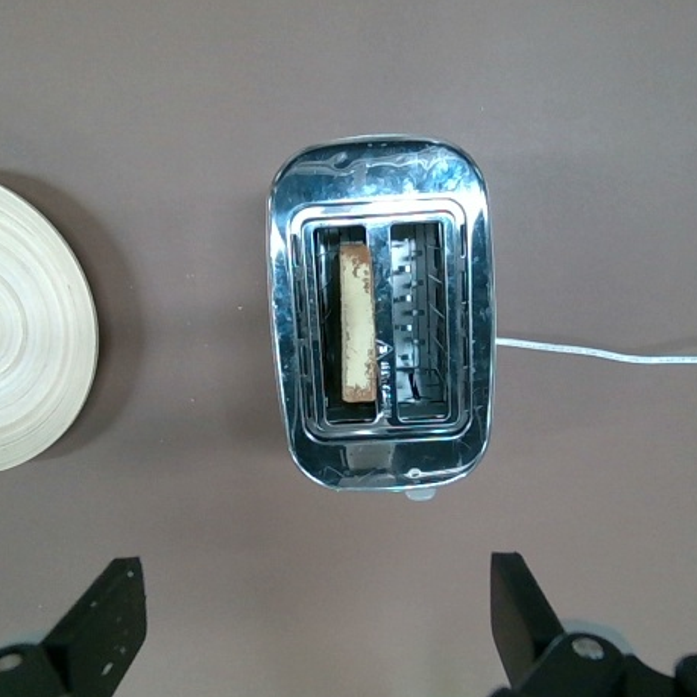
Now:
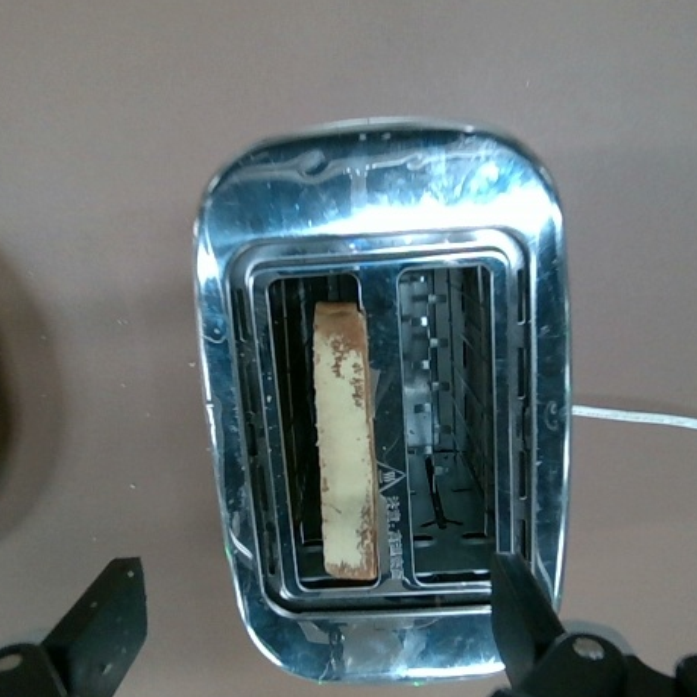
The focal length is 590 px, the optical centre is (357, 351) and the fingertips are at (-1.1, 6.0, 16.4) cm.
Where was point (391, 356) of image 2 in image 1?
[385, 274]
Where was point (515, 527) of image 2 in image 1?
[460, 386]
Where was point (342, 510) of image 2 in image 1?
[357, 351]
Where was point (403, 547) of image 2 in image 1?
[391, 396]
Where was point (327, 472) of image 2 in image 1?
[349, 328]
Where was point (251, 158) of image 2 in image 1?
[305, 156]
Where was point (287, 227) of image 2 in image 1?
[325, 196]
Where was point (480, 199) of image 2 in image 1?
[438, 182]
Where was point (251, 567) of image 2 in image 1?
[296, 409]
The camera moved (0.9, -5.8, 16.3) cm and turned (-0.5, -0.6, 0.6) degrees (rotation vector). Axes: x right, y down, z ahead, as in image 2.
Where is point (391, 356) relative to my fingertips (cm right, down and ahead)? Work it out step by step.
In image 1: (385, 274)
Lens distortion: small
Corrected for the turn = (385, 274) rotated by (0.5, 0.6, -0.6) degrees = (390, 268)
Disparity in y = 268 - 356 = -88 px
Pixels from centre = 268 - 351 = -83 px
Depth = (focal length · move down - pixels from centre · move ahead) / disparity = (590 · (-5.8) - (-83) · 16.3) / (-88) = (-3422 - (-1352.9)) / (-88) = -2069.1 / (-88) = 23.5 cm
Right of the camera = (x - centre x) · depth / focal length = (391 - 357) · 23.5 / 590 = 1.4 cm
Down from the camera = (y - centre y) · depth / focal length = (356 - 351) · 23.5 / 590 = 0.2 cm
Offset = (right, down, depth) - fingertips = (1.4, 0.2, 23.5) - (-1.1, 6.0, 16.4) = (2.5, -5.8, 7.1) cm
Between the fingers? no
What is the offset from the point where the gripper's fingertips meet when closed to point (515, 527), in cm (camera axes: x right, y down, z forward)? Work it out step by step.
In image 1: (460, 386)
Lens distortion: small
Corrected for the turn = (460, 386) rotated by (0.5, 0.6, -0.6) degrees = (467, 380)
Disparity in y = 380 - 527 = -147 px
Pixels from centre = 380 - 351 = 29 px
Depth = (focal length · move down - pixels from centre · move ahead) / disparity = (590 · (-5.8) - 29 · 16.3) / (-147) = (-3422 - 472.7) / (-147) = -3894.7 / (-147) = 26.5 cm
Right of the camera = (x - centre x) · depth / focal length = (515 - 357) · 26.5 / 590 = 7.1 cm
Down from the camera = (y - centre y) · depth / focal length = (527 - 351) · 26.5 / 590 = 7.9 cm
Offset = (right, down, depth) - fingertips = (7.1, 7.9, 26.5) - (-1.1, 6.0, 16.4) = (8.2, 1.9, 10.1) cm
Between the fingers? no
